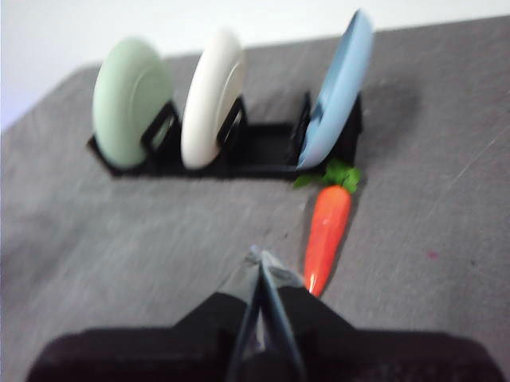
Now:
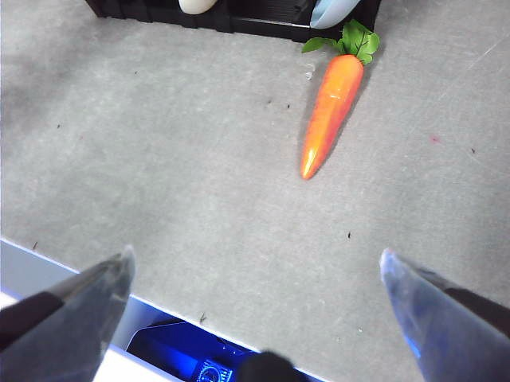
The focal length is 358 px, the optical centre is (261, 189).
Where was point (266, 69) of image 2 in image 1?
[263, 206]
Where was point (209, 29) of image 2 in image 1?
[211, 178]
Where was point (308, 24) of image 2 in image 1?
[296, 166]
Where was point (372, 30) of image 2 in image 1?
[353, 166]
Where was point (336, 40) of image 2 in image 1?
[321, 177]
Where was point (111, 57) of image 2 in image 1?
[123, 209]
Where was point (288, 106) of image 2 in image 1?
[286, 235]
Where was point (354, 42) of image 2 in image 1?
[338, 176]
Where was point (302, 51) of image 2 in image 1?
[293, 187]
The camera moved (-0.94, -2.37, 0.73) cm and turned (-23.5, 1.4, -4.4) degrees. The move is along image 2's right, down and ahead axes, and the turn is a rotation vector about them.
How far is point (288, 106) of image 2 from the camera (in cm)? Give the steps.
In image 1: (286, 235)
Lens distortion: small
Corrected for the turn = (286, 235) rotated by (23.5, -1.4, 4.4) degrees = (280, 87)
Disparity in y = 87 − 106 = -19 px
Pixels from centre = 87 − 189 = -102 px
Depth = (focal length × move down − pixels from centre × move ahead) / disparity = (358 × (-2.37) − (-102) × 0.73) / (-19) = (-848.46 − (-74.46)) / (-19) = -774 / (-19) = 40.7 cm
